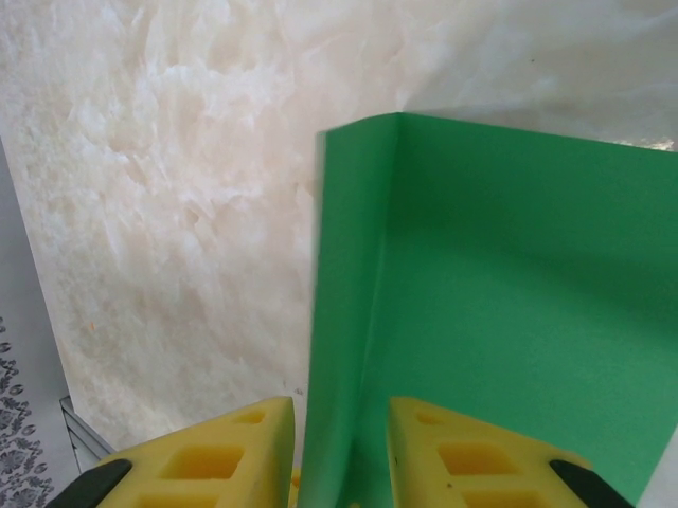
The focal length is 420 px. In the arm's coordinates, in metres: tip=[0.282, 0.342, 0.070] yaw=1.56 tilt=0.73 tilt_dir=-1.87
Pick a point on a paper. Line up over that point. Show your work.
Paper: pixel (498, 307)
Going straight down, the gripper lands at: (453, 334)
Error right in the image ≈ 0.013 m
Error up in the image ≈ 0.013 m
Image right, in the arm's axes = (cos(yaw), sin(yaw)) = (cos(1.56), sin(1.56)) = (0.011, 1.000)
Image up, in the arm's axes = (-sin(yaw), cos(yaw)) = (-1.000, 0.011)
Move = error right × image right + error up × image up = 0.013 × (0.011, 1.000) + 0.013 × (-1.000, 0.011) = (-0.013, 0.013) m
Goal = tip + move = (0.282, 0.342) + (-0.013, 0.013) = (0.269, 0.355) m
Length of the move = √((-0.013)² + 0.013²) = 0.018 m
Already lined up (within 0.02 m)? 0.018 < 0.02, so yes
